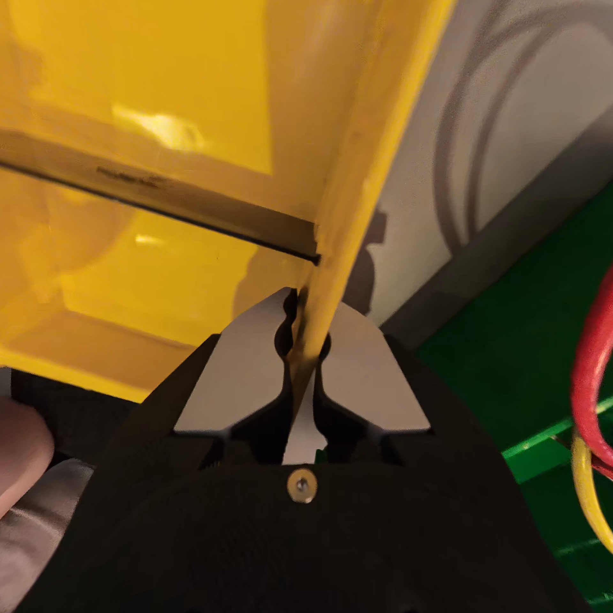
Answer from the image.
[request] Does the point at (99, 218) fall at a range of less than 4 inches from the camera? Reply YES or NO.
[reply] NO
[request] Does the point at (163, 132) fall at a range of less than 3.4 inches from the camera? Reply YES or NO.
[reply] NO
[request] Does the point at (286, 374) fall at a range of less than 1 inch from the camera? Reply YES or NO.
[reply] NO
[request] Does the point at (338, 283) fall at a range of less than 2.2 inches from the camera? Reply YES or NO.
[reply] NO
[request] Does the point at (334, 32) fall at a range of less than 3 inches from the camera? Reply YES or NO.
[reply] NO
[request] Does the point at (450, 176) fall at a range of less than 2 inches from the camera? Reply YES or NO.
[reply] NO
